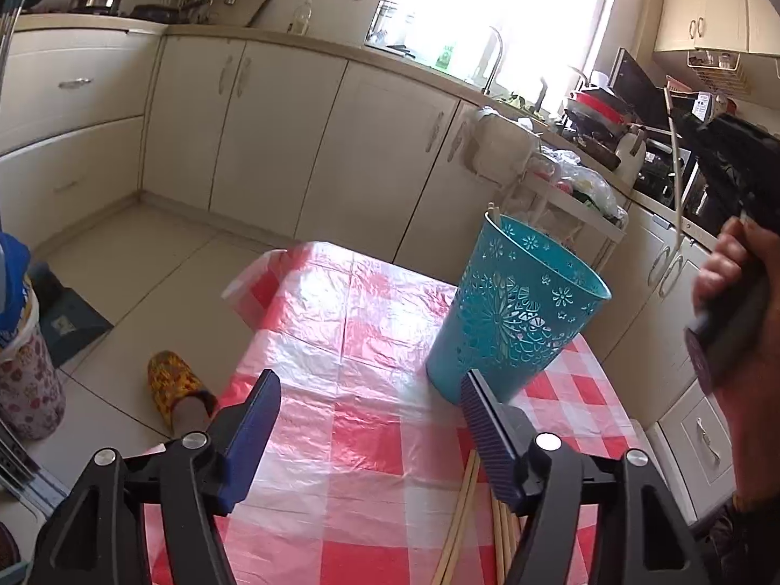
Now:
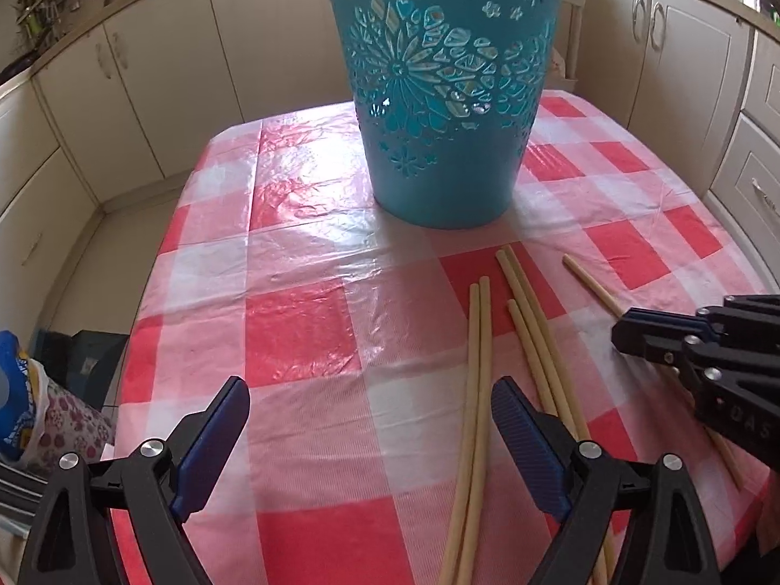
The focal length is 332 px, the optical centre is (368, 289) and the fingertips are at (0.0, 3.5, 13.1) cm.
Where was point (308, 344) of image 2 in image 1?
[373, 450]
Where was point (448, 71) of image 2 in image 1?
[522, 336]
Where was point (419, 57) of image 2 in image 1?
[513, 321]
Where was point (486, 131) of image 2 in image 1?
[520, 369]
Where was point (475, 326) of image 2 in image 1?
[468, 474]
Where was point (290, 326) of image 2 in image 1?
[363, 435]
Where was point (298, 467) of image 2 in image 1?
[357, 519]
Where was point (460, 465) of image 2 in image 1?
[446, 542]
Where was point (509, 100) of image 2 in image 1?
[540, 359]
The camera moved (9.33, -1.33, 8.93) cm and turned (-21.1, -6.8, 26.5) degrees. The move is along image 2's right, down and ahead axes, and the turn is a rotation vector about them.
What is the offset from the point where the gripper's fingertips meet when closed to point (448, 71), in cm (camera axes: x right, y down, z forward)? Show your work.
Same point in image 1: (522, 336)
Lens distortion: too large to triangulate
Depth ≈ 11.8 cm
Right of the camera ≈ 3.5 cm
Down from the camera ≈ -9.4 cm
From the fingertips = (right, down, depth) − fingertips = (3.5, -9.4, 11.8) − (0.0, 3.5, 13.1) = (3.5, -12.9, -1.3) cm
Between the fingers? no
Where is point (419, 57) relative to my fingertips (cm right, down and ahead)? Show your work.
Same point in image 1: (513, 321)
Lens distortion: too large to triangulate
Depth ≈ 11.6 cm
Right of the camera ≈ 2.2 cm
Down from the camera ≈ -10.0 cm
From the fingertips = (right, down, depth) − fingertips = (2.2, -10.0, 11.6) − (0.0, 3.5, 13.1) = (2.2, -13.5, -1.5) cm
Between the fingers? no
